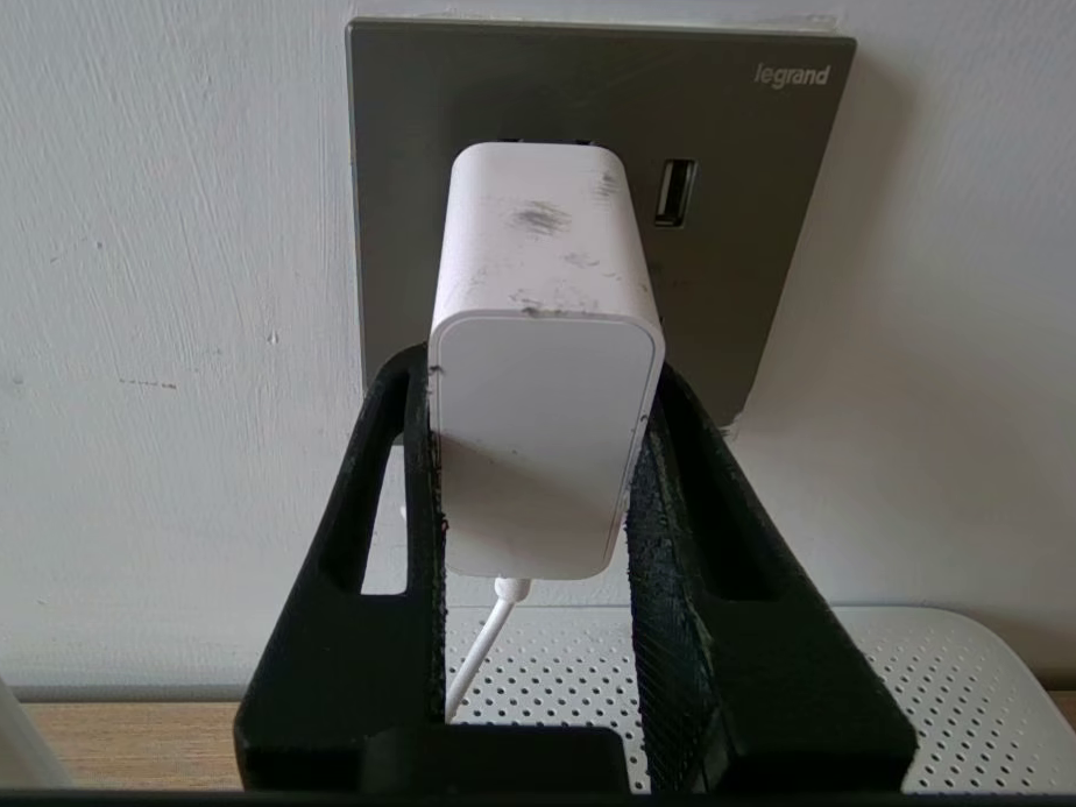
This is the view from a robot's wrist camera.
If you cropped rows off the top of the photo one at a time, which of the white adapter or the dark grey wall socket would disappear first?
The dark grey wall socket

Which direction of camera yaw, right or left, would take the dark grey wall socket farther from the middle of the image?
Left

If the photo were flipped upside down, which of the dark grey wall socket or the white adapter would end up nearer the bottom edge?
The dark grey wall socket

